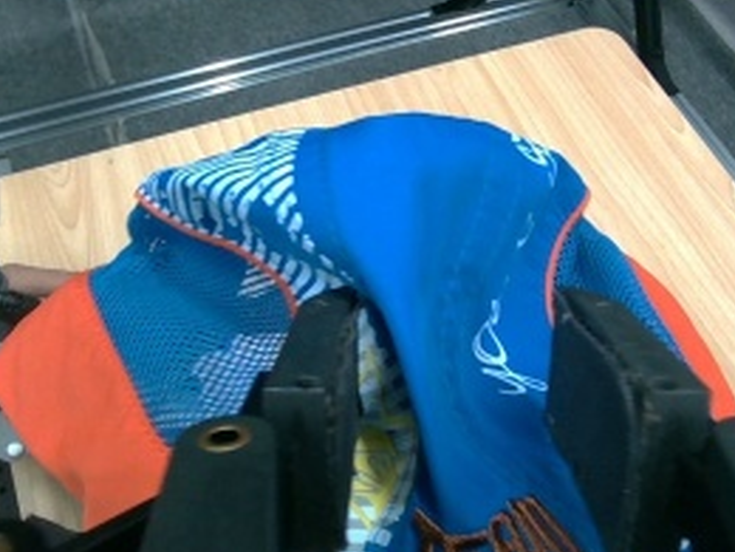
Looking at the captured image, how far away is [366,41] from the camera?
1360 millimetres

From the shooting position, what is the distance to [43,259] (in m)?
0.412

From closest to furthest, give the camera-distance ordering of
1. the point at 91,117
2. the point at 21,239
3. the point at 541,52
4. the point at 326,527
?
the point at 326,527 < the point at 21,239 < the point at 541,52 < the point at 91,117

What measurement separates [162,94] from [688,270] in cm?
112.7

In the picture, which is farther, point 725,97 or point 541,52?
point 725,97

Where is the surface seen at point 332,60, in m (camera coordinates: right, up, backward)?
(-0.073, 0.459, -1.336)

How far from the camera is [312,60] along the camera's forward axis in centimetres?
133.1

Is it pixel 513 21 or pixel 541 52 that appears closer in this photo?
pixel 541 52

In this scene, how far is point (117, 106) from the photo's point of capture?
1.261 m

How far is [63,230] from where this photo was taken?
0.425 metres

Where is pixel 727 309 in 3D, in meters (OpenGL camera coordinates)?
(0.250, -0.023, -0.409)

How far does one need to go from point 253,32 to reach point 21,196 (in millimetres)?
1065

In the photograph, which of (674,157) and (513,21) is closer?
(674,157)

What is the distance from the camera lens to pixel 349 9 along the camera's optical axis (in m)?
1.432

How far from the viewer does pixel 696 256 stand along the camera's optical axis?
429 millimetres

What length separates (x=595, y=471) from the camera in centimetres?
8.2

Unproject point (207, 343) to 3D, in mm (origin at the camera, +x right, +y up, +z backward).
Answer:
(-40, -17, -157)

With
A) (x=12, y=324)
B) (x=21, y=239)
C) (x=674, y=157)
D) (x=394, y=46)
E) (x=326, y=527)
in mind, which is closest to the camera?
(x=326, y=527)

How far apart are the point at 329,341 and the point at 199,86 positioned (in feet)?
4.313

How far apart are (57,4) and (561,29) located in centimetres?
112.3

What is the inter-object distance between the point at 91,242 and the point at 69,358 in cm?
26.0

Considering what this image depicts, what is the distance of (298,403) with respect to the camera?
0.242 feet
